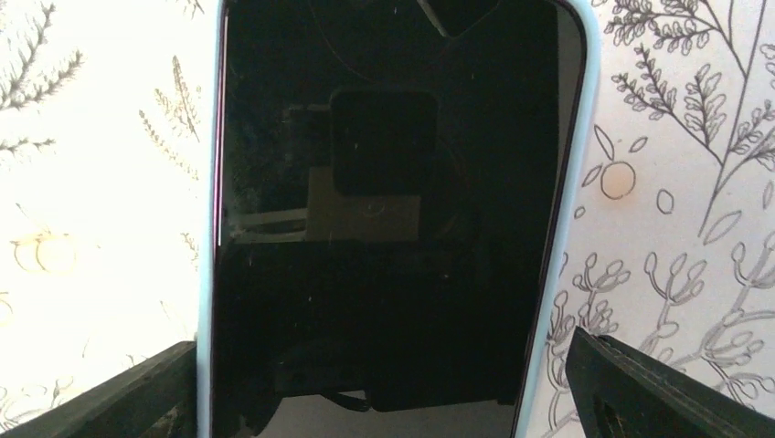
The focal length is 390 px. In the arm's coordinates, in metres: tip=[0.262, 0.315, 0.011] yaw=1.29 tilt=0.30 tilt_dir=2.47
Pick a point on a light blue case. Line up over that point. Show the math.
Light blue case: at (575, 173)
Spot straight below the gripper: (397, 361)
Error right in the picture ≈ 0.044 m
Error up in the picture ≈ 0.044 m
Picture right, in the arm's axes = (cos(yaw), sin(yaw)) = (cos(1.29), sin(1.29)) = (0.277, 0.961)
Picture up, in the arm's axes = (-sin(yaw), cos(yaw)) = (-0.961, 0.277)
Move = error right × picture right + error up × picture up = 0.044 × (0.277, 0.961) + 0.044 × (-0.961, 0.277) = (-0.030, 0.054) m
New position = tip + move = (0.262, 0.315) + (-0.030, 0.054) = (0.232, 0.369) m
Distance to move = √((-0.030)² + 0.054²) = 0.062 m
Lined up before the move (within 0.02 m)? 0.062 ≥ 0.02, so no
